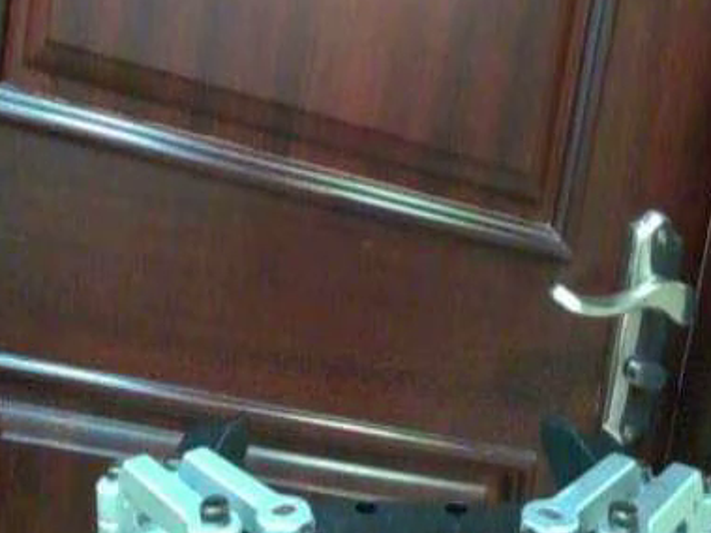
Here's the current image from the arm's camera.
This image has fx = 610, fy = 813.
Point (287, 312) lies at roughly 18.3 inches from the camera.
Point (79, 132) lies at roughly 16.9 inches from the camera.
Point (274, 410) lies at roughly 18.6 inches from the camera.
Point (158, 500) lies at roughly 6.0 inches from the camera.
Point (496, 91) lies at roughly 18.3 inches from the camera.
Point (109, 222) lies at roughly 17.3 inches from the camera.
